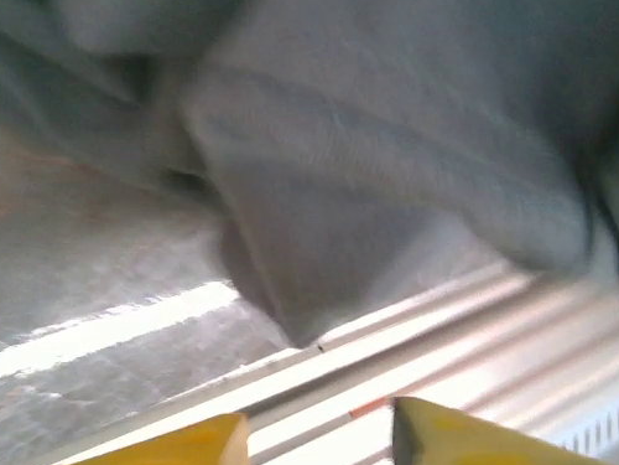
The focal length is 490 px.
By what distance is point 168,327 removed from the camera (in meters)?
0.18

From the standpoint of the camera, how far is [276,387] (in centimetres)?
20.5

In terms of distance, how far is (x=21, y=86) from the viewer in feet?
0.48

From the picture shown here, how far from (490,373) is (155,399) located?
175 mm

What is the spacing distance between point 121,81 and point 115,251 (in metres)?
0.06

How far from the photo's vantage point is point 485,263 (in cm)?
24.4

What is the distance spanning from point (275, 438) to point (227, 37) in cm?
16.4

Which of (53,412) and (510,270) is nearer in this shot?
(53,412)

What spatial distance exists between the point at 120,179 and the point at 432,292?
148 millimetres

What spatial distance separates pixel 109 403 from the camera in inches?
6.97

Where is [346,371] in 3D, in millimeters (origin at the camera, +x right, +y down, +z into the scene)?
(17, 63, 220)

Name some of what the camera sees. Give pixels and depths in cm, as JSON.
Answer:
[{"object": "ribbed metal rail", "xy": [504, 330], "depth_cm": 25.9}]

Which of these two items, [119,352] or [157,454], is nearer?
[157,454]

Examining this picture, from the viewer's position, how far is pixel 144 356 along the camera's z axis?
0.18m

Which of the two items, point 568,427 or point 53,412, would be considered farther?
point 568,427

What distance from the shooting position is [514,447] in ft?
0.22

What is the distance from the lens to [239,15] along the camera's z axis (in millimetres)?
119

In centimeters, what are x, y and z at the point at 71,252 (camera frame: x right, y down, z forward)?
(-8.0, 0.7, 16.2)
